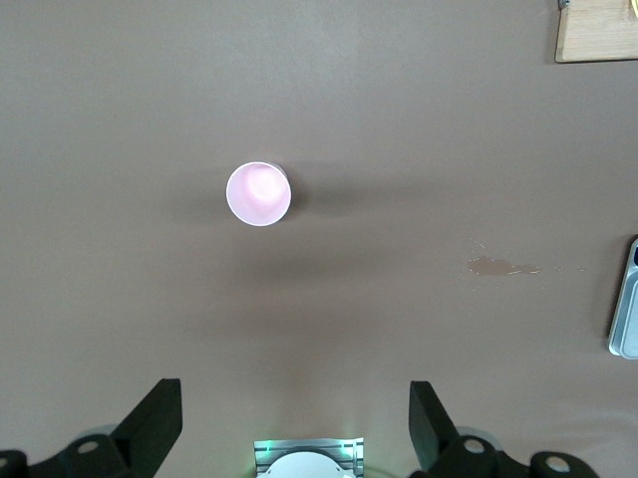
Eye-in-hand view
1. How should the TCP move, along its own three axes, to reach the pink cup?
Left by 7.8 cm; up by 10.3 cm; forward by 37.4 cm
